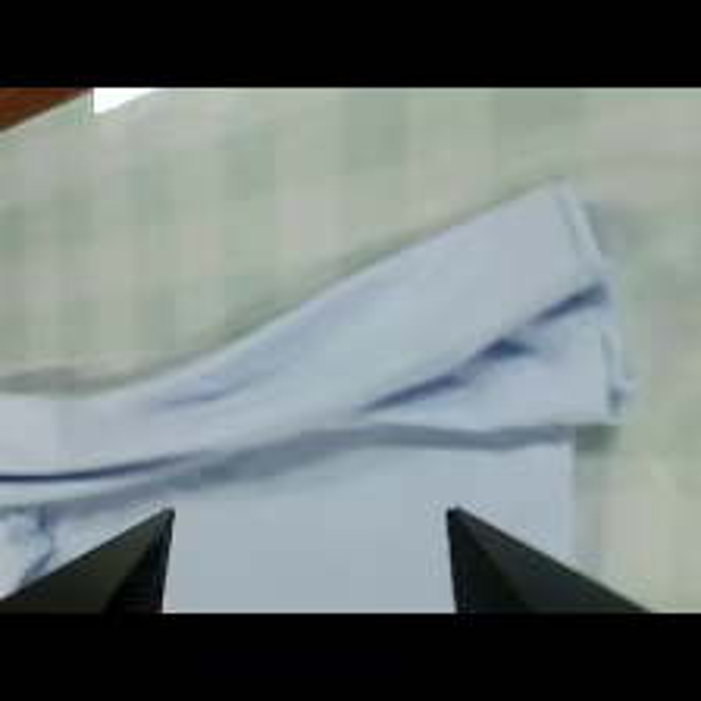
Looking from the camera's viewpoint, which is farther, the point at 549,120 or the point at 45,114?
the point at 45,114

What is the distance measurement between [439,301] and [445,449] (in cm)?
6.9

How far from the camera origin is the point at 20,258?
52.5 centimetres

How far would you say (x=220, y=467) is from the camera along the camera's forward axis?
1.391 feet

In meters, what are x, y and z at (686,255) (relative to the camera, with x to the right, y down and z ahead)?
(0.144, -0.051, 0.271)

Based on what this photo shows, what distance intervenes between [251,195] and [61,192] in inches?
6.76

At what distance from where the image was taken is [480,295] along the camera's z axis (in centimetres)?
32.0

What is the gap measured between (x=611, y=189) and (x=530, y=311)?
0.186ft

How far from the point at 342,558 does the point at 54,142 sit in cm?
34.2

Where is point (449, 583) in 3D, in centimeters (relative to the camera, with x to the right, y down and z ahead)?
(6.9, 9.3, 34.2)

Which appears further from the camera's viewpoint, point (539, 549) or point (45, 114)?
point (45, 114)

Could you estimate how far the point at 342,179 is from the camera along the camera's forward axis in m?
0.36

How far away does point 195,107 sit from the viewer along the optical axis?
41.6 cm

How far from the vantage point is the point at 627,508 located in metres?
0.29

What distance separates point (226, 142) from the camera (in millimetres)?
404

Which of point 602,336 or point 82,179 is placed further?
point 82,179

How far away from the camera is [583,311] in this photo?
0.30 meters

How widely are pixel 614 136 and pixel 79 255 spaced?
340mm

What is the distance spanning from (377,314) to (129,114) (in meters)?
0.22

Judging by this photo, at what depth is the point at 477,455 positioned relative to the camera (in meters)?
0.33

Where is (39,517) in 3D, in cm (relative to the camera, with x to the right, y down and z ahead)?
(-19.5, 9.4, 52.7)
